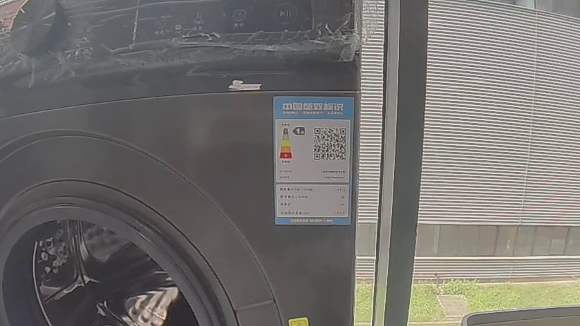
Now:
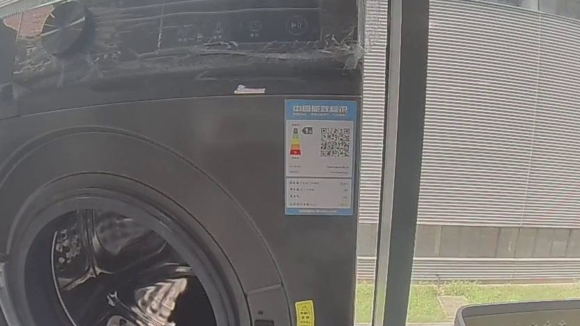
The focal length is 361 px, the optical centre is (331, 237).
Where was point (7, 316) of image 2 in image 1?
out of view
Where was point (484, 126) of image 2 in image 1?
[486, 124]
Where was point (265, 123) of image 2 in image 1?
[254, 124]
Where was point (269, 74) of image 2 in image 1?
[258, 69]
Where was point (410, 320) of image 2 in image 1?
[412, 325]
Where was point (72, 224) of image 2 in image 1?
[56, 232]
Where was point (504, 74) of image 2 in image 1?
[506, 70]
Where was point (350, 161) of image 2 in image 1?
[347, 162]
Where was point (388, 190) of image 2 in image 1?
[388, 190]
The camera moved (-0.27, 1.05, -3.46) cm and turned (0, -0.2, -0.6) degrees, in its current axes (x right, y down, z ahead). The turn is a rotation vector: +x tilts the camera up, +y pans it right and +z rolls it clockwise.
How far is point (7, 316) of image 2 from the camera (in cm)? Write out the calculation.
Match in image 1: out of view, so can't triangulate
Depth by eye ≈ 40.7 cm
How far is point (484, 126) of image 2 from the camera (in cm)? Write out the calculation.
Match in image 1: (486, 124)
Lens distortion: too large to triangulate
Depth by eye ≈ 94.6 cm
